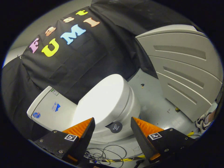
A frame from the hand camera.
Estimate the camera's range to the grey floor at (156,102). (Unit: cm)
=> 50.8 centimeters
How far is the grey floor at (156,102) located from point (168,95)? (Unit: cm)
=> 17.4 centimeters
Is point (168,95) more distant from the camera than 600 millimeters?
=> nope
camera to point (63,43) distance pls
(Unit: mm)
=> 827 millimeters
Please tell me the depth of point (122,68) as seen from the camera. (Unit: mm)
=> 1086 millimeters
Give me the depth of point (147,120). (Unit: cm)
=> 44.2 centimeters
